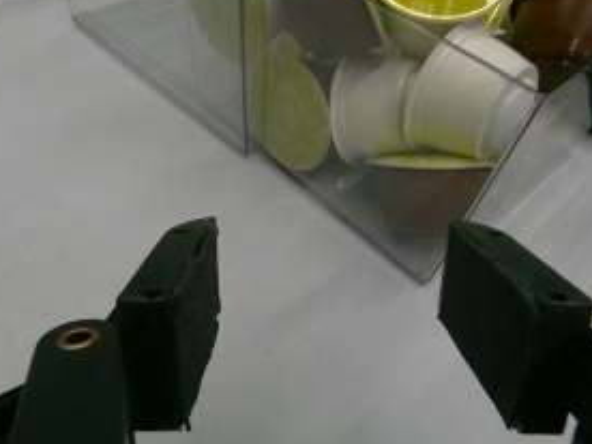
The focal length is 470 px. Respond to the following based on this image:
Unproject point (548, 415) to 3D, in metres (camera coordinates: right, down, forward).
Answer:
(0.041, 0.032, 0.076)

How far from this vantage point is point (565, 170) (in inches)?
12.55

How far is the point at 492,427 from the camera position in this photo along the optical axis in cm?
20.7

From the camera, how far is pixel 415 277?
0.254 meters

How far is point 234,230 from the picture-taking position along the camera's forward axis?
25.9 centimetres

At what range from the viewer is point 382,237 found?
26.1cm

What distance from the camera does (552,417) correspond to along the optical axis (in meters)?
0.076

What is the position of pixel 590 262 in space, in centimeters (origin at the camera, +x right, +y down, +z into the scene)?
(16.6, 2.3, 26.4)

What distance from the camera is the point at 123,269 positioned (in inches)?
9.09

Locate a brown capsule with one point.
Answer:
[575, 11]

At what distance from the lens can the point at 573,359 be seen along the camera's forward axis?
73 mm

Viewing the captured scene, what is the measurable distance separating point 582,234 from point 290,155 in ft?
0.590
